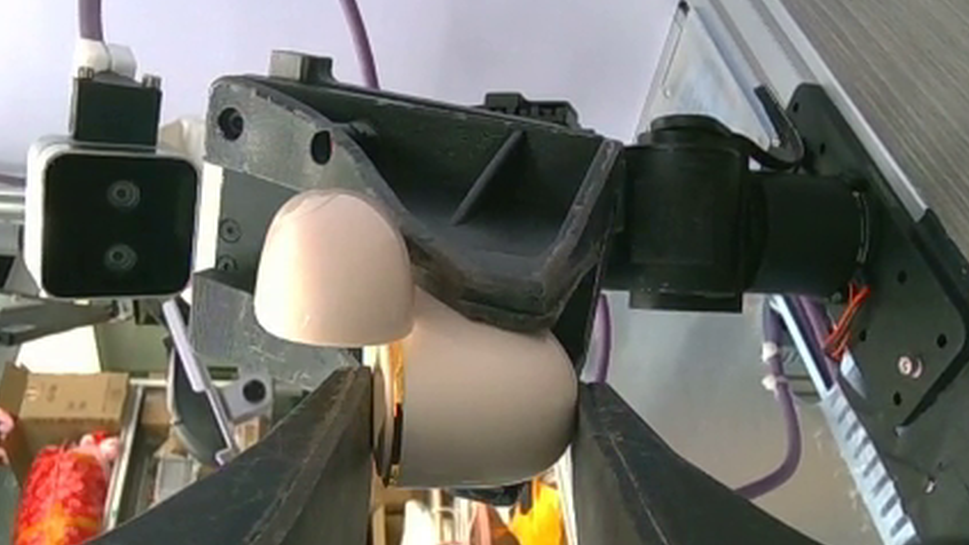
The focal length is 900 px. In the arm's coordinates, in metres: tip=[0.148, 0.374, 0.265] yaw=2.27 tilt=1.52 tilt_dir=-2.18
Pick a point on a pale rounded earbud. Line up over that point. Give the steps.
Pale rounded earbud: at (335, 282)
Where the gripper would land: right of the picture
Gap right in the picture ~ 0.029 m, after correcting for the viewing angle (in raw pixels, the point is left of the landing spot)
Gap up in the picture ~ 0.005 m
Picture right, in the arm's axes = (cos(yaw), sin(yaw)) = (cos(2.27), sin(2.27)) = (-0.644, 0.765)
Picture up, in the arm's axes = (-sin(yaw), cos(yaw)) = (-0.765, -0.644)
Move = gap right * picture right + gap up * picture up = 0.029 * (-0.644, 0.765) + 0.005 * (-0.765, -0.644) = (-0.023, 0.019) m
Goal = tip + move = (0.148, 0.374) + (-0.023, 0.019) = (0.125, 0.393) m
Distance to move = sqrt((-0.023)**2 + 0.019**2) = 0.030 m
Lined up to begin with (within 0.02 m)? 0.030 >= 0.02, so no
